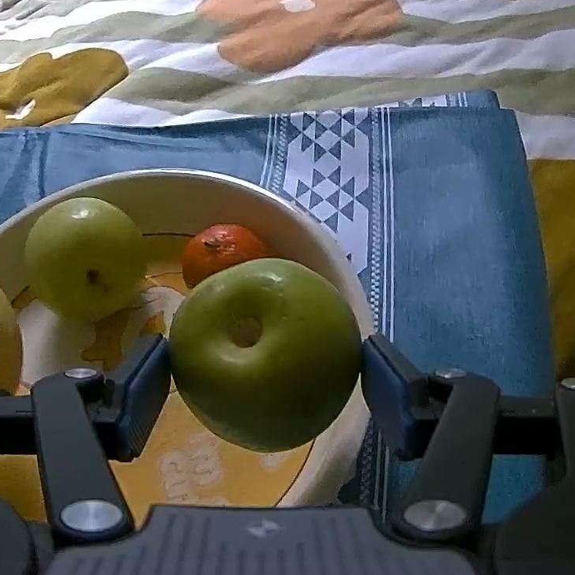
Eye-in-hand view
distance between the green apple at [263, 340] and the bowl at [185, 464]:
110 mm
the bowl at [185, 464] range from camera:
210 mm
the green apple at [263, 340] measured width:
46 mm
